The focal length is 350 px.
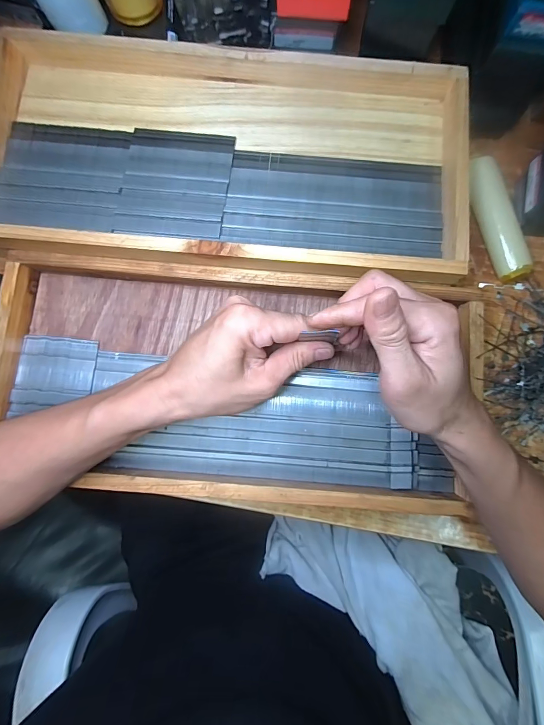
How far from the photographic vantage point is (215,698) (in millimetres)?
290

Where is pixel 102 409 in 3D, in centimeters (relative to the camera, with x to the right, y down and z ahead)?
(-11.7, 3.1, 25.8)

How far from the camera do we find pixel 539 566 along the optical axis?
261 mm

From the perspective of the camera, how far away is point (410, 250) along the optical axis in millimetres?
311

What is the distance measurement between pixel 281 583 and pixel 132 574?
0.241 meters

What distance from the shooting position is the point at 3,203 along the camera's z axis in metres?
0.328

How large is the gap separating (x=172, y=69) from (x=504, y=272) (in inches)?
14.70

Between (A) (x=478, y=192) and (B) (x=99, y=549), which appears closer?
(A) (x=478, y=192)

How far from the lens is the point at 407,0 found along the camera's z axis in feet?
0.820

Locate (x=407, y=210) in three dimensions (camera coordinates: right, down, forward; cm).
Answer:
(12.7, -14.3, 31.0)

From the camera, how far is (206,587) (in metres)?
0.450

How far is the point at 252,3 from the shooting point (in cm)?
30.9

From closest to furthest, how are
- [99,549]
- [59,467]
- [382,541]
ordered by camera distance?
[59,467] → [382,541] → [99,549]

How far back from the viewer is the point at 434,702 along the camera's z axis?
44.6 cm

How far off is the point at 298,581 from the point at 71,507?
485 millimetres

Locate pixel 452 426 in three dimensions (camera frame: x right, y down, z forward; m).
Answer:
(0.121, 0.041, 0.231)

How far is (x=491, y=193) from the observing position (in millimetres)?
319

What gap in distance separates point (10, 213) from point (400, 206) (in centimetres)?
35.9

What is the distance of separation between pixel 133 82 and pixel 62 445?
33.7cm

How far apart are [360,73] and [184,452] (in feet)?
1.271

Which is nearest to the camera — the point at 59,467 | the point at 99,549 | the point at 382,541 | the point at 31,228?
the point at 59,467

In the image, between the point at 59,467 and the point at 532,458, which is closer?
the point at 59,467
